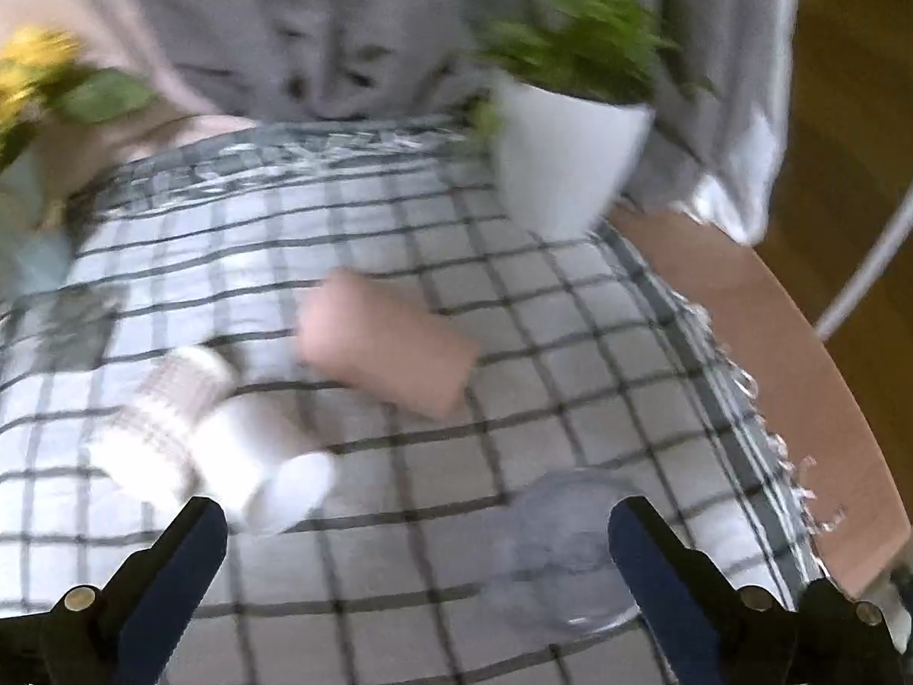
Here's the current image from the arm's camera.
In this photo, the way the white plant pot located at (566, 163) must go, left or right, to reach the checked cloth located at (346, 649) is left.
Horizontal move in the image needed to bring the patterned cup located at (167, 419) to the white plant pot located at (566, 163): right.
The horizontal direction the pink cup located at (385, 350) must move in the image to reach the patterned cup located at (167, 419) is left.
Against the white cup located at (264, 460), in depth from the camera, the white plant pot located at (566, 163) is farther.
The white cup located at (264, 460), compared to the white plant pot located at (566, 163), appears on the left side in the image.
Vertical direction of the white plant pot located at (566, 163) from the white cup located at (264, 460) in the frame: up
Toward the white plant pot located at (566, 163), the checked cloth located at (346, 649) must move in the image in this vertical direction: up.
